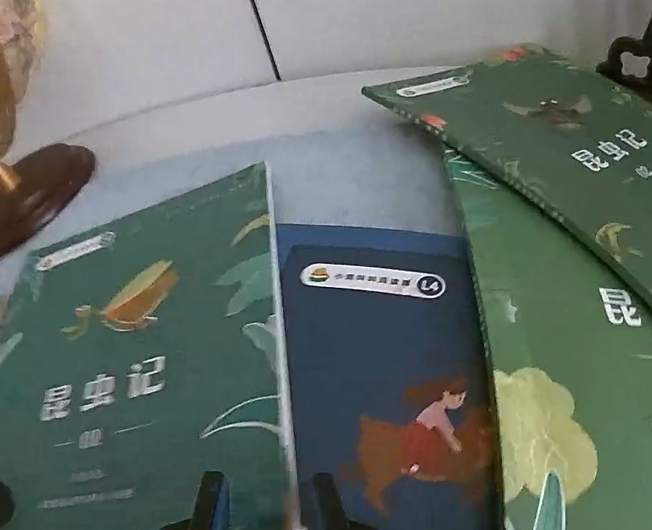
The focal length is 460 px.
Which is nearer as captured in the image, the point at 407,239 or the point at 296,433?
the point at 296,433

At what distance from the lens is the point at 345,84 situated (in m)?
0.332

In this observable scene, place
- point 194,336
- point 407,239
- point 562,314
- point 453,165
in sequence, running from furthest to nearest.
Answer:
point 453,165
point 407,239
point 194,336
point 562,314

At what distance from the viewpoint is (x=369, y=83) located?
0.328 meters

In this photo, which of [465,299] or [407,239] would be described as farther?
[407,239]

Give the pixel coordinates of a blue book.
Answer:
(376, 379)

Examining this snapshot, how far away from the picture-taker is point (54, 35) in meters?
0.317

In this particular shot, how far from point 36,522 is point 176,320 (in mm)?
103

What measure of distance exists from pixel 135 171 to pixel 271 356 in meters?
0.210

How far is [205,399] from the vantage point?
5.91 inches

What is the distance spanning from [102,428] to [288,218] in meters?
0.132

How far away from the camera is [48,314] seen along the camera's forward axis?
0.698ft

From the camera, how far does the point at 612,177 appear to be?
199 mm

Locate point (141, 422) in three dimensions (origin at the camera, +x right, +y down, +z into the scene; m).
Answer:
(-0.068, 0.056, 0.151)

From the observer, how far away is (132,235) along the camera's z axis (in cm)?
23.9

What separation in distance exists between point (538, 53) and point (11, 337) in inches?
15.88

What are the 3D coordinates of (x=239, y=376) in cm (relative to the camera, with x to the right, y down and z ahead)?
(-3.0, 3.8, 15.3)

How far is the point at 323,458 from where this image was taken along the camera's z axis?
13.4cm
